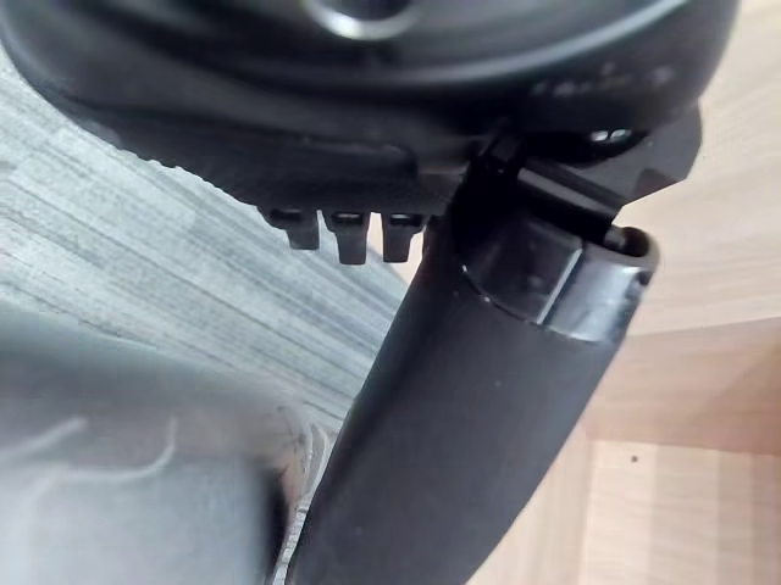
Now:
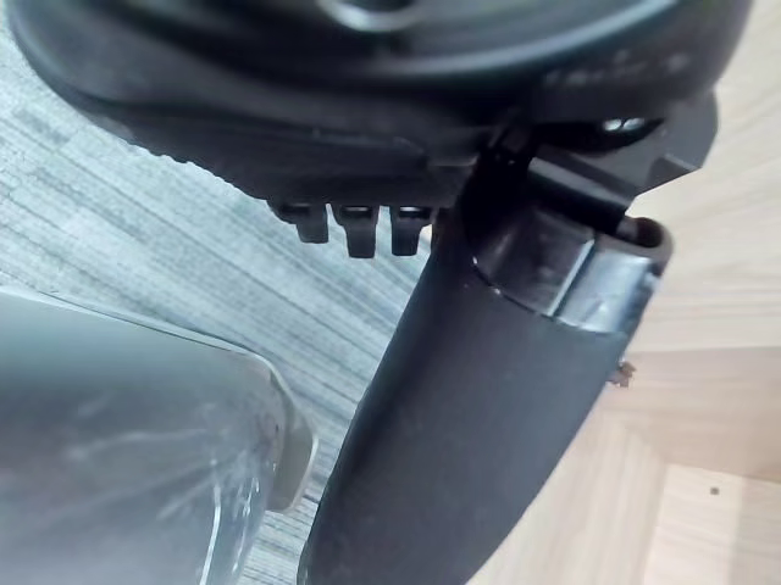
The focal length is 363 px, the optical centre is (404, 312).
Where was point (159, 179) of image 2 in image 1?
[113, 204]
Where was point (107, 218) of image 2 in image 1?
[62, 245]
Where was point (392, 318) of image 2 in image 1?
[350, 327]
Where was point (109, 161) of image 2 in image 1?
[60, 187]
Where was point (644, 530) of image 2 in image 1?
[581, 499]
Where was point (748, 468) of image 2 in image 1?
[662, 437]
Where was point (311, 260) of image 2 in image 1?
[270, 276]
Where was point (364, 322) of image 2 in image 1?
[323, 332]
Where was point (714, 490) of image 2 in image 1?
[634, 458]
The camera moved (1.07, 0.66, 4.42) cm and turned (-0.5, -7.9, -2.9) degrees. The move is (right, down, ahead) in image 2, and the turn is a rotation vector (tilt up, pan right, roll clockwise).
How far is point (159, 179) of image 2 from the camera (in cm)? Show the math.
In image 1: (113, 204)
Lens distortion: small
With the camera's turn undone = (113, 204) rotated by (0.5, 7.9, 2.9) degrees = (192, 198)
Disparity in x = 192 - 159 = 33 px
Pixels from centre = 192 - 404 = -212 px
Depth = (focal length * move right - pixels from centre * move ahead) / disparity = (363 * 1.07 - (-212) * 4.42) / 33 = (388.41 - (-937.04)) / 33 = 1325.45 / 33 = 40.2 cm
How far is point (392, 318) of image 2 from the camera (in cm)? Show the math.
In image 1: (350, 327)
Lens distortion: small
With the camera's turn undone = (350, 327) rotated by (0.5, 7.9, 2.9) degrees = (400, 322)
Disparity in x = 400 - 392 = 8 px, too small to triangulate
Depth by eye ~ 52.4 cm
